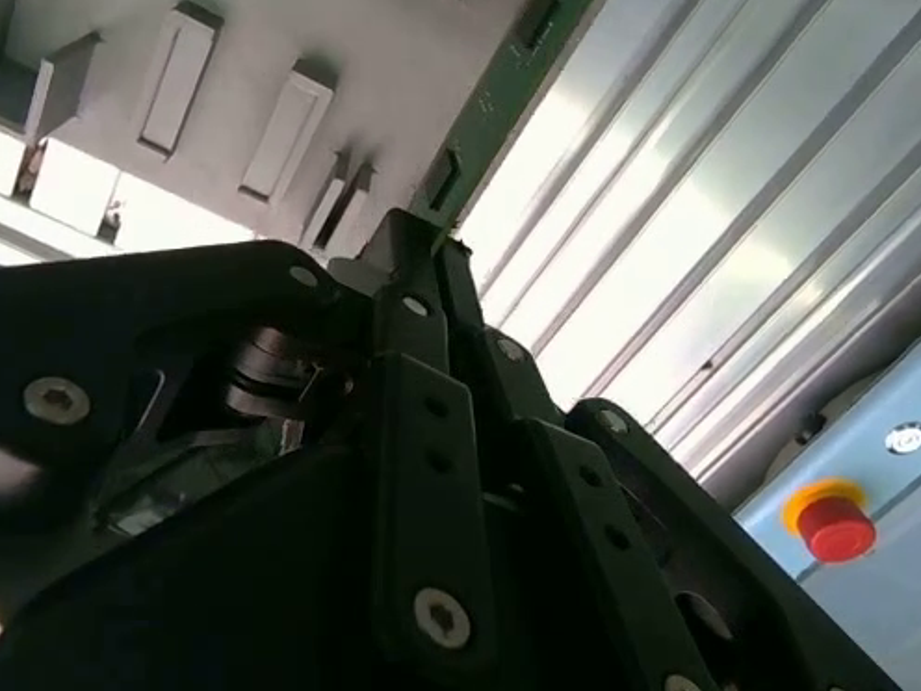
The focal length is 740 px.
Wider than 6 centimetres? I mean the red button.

no

